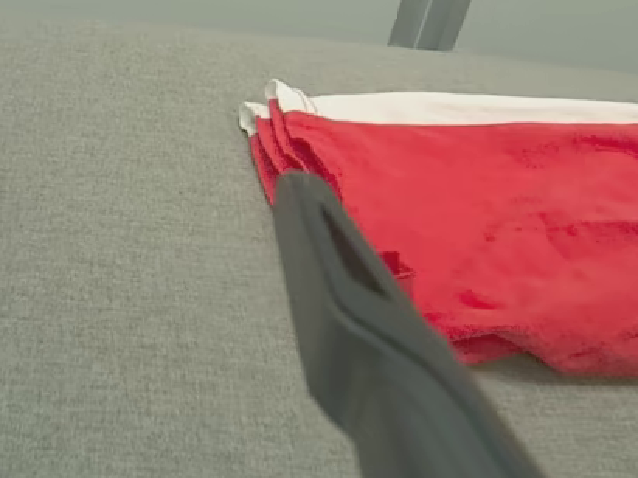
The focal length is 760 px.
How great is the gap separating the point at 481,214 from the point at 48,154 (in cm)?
17.9

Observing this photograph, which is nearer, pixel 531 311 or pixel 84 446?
pixel 84 446

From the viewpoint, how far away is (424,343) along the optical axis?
83 mm

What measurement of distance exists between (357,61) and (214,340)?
270 mm

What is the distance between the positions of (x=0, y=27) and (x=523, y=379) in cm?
32.7

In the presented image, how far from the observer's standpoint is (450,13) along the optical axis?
2.828 feet

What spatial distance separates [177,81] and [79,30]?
0.087m

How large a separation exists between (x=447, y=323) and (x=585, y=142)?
0.151 m

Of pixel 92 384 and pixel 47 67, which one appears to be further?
pixel 47 67

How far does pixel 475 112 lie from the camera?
382 mm

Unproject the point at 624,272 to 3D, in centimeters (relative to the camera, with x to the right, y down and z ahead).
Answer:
(10.2, 1.0, 30.3)

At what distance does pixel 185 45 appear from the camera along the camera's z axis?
0.443 meters

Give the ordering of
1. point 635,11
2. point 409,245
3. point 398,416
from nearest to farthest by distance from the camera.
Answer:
point 398,416 < point 409,245 < point 635,11

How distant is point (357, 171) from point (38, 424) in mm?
178

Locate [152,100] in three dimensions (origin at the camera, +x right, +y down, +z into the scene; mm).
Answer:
(-80, -68, 368)

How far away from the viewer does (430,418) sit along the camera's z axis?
0.250 ft

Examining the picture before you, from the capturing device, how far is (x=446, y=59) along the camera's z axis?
0.520 m

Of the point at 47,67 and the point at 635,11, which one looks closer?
the point at 47,67

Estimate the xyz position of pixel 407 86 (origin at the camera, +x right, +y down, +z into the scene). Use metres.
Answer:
(0.049, -0.088, 0.458)

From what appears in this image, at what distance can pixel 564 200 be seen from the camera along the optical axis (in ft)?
1.098

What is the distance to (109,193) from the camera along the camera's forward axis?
0.301 m

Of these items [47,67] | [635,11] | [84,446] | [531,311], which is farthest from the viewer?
[635,11]

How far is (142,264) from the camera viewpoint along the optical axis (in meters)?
0.275
